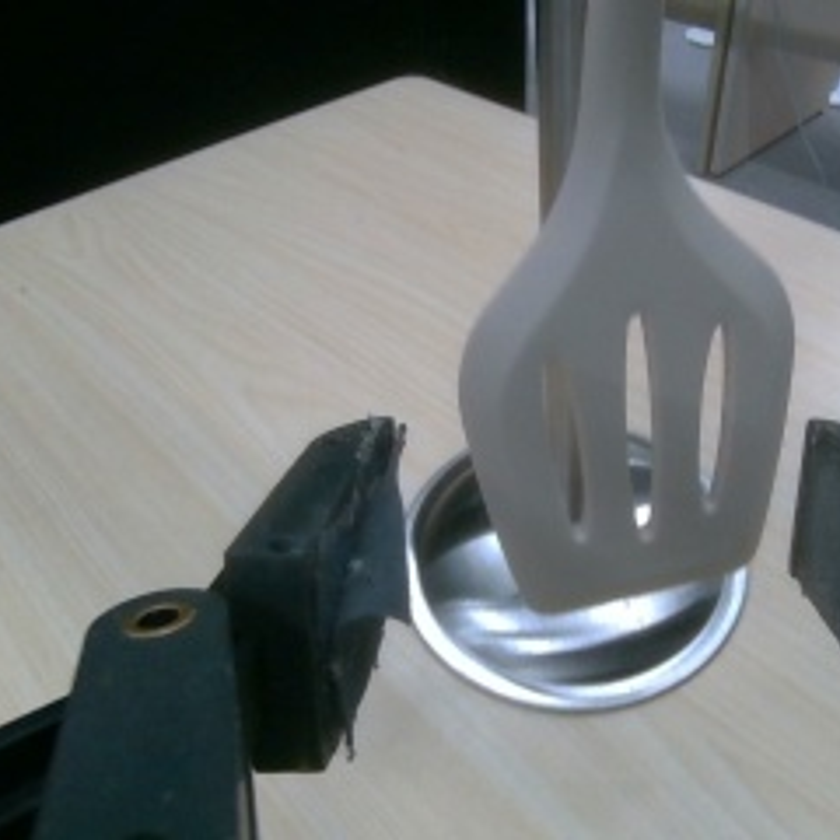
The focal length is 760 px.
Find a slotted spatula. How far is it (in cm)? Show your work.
Position in the image: (635, 260)
Edges: (475, 329), (762, 265)
Span in pixels = √((762 - 475)² + (329 - 265)²) = 294 px
Physical span ≈ 5.8 cm
Distance = focal length × physical span / span in pixels = 760 × 5.8 / 294 = 15.0 cm
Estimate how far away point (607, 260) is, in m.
0.141
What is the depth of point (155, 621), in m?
0.066
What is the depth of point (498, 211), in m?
0.531
